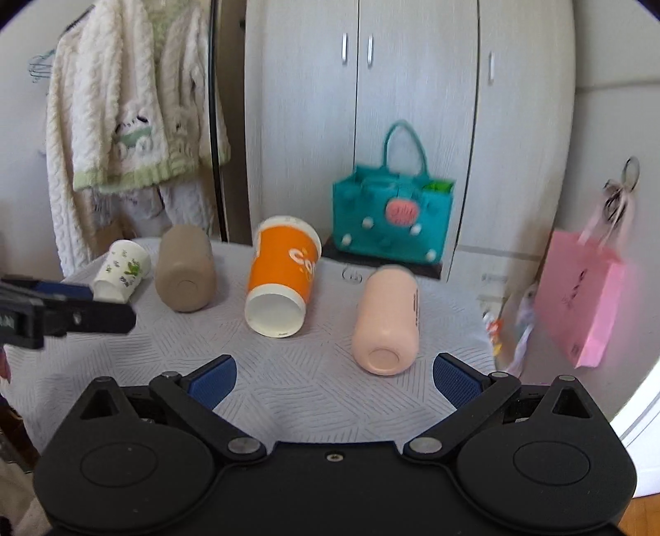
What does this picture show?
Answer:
A black gripper faces a cloth-covered table holding several cups and bottle-like containers, with a pale wardrobe, hanging clothes and bags in the background.
Not the pixel distance, the real one: how far is the teal bag at (x=392, y=219) from the pink paper bag at (x=582, y=297)? No need to be exact. Tell me briefly.
Answer:
Best guess: 51 cm.
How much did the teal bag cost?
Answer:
The photo can't tell us what the teal bag cost.
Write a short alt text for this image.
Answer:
A black gripper in front of cups and containers on a cloth-covered table in a room.
